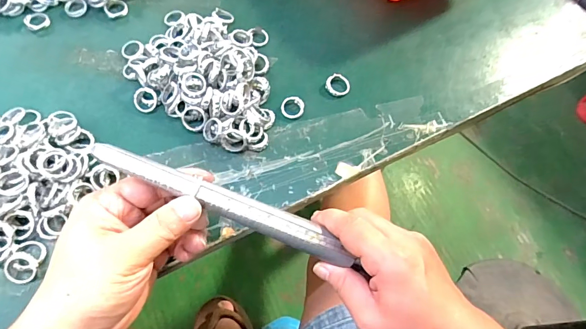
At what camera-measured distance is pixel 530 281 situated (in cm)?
98.9

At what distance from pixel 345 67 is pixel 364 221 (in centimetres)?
18.0

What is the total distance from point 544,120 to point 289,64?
3.718 feet

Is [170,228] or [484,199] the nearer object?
[170,228]

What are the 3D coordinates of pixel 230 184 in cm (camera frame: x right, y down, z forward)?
(-5.2, 1.7, 30.8)

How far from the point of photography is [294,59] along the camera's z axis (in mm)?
371

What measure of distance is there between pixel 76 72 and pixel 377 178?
51.7cm

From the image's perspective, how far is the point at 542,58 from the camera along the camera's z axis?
0.383 meters

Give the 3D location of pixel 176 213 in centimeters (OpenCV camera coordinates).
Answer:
(-7.1, 3.0, 22.7)

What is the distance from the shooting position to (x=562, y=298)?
0.981 meters

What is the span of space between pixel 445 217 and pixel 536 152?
0.403m

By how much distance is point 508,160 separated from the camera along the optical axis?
1150 mm

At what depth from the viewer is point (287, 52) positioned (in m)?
0.375

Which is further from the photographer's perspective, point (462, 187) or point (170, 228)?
point (462, 187)

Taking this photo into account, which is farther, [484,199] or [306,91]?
[484,199]

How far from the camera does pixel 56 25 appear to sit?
1.237 ft

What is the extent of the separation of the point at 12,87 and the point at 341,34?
0.318 m

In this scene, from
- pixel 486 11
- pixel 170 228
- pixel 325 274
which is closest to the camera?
pixel 170 228

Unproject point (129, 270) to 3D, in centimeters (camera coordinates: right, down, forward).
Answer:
(-9.2, 5.9, 20.9)

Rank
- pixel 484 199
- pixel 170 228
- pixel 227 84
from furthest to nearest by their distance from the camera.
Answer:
pixel 484 199 → pixel 227 84 → pixel 170 228

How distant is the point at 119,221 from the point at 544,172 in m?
1.331

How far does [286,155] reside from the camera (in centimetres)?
32.3

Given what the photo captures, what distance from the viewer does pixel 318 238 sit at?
25.9 centimetres
